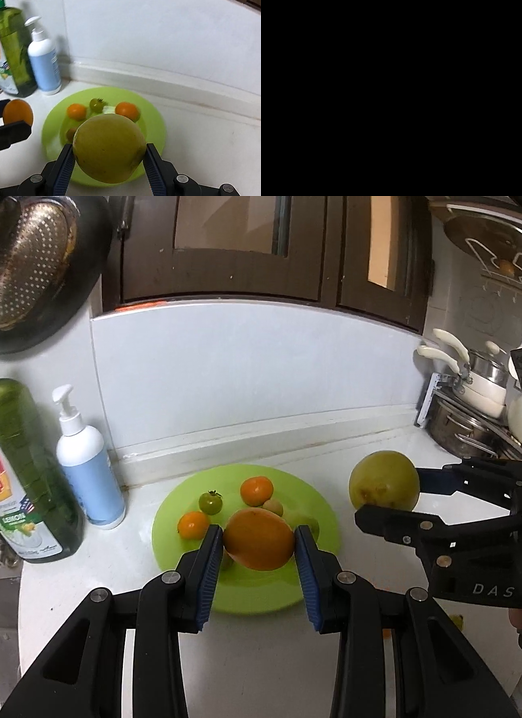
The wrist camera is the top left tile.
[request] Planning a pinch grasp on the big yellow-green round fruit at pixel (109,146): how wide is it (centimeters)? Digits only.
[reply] 4.8
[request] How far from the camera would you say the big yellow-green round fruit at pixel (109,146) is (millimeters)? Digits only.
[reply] 94
